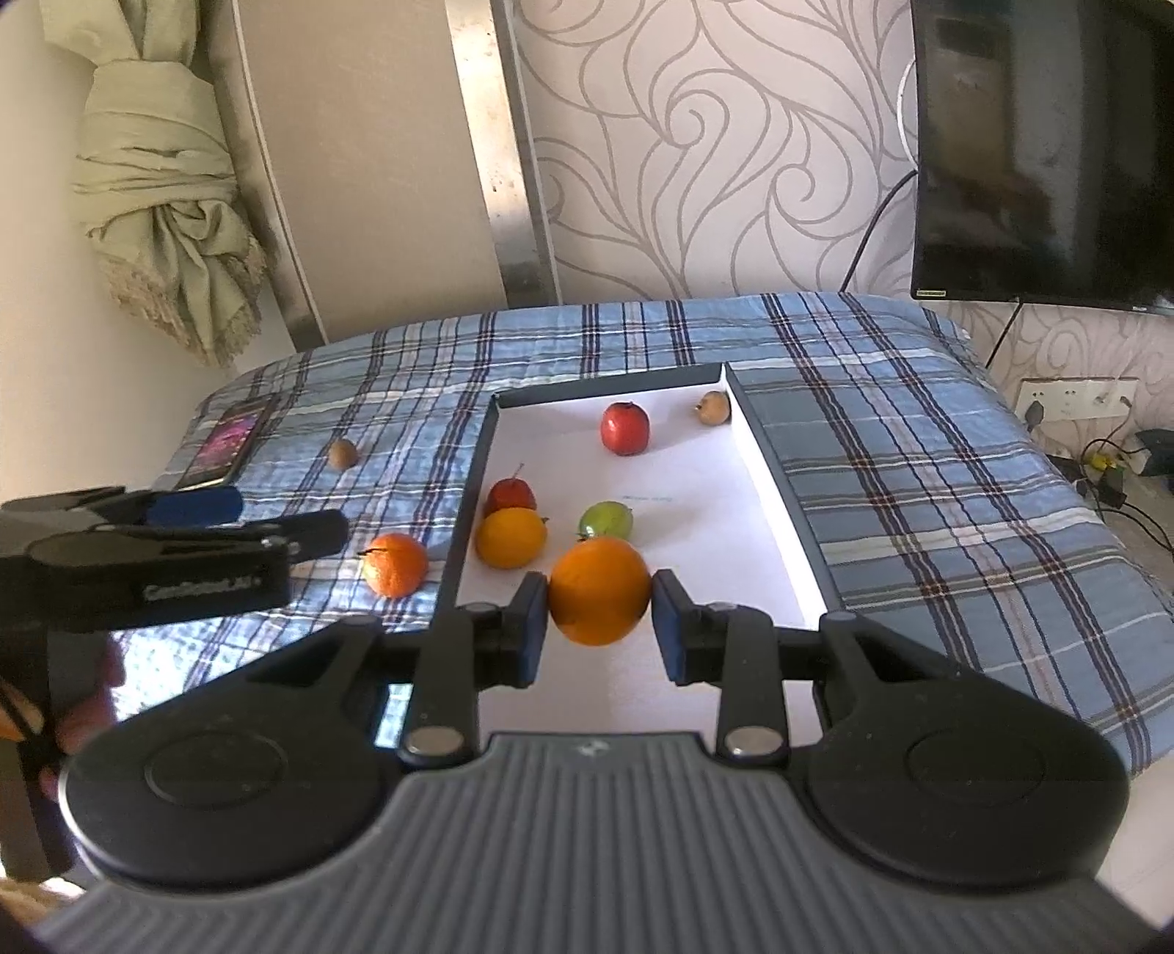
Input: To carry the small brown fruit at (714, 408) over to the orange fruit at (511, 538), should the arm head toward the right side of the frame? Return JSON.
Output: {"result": "no"}
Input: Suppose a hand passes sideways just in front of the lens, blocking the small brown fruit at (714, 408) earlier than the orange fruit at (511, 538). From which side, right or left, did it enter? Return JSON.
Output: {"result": "right"}
